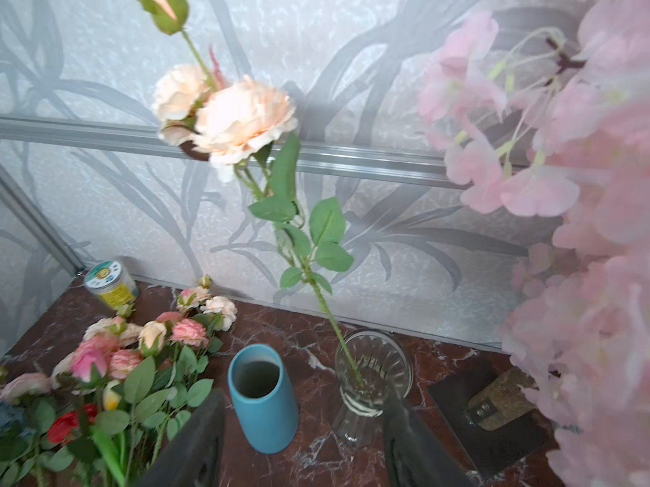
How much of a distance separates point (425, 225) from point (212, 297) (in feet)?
1.635

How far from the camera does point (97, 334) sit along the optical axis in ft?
1.701

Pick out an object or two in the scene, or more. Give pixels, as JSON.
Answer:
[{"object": "glass", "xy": [372, 376]}]

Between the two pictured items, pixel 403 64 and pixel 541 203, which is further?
pixel 403 64

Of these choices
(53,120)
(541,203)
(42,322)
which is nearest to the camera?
(541,203)

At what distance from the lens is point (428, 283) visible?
559 mm

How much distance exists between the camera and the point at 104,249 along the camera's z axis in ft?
2.203

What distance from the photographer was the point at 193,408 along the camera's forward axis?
1.599 feet

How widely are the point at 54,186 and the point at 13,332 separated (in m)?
0.375

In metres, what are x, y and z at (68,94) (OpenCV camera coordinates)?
(-0.409, -0.223, 0.403)

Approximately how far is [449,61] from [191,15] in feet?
1.107

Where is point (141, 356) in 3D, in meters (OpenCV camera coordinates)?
(-0.359, 0.206, 0.505)

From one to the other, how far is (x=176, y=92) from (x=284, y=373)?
31.7cm

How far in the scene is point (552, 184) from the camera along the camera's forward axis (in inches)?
4.91

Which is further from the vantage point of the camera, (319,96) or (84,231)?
(84,231)

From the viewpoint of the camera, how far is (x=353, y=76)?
339mm

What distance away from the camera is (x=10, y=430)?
41.0 cm

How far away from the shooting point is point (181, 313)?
0.587 m
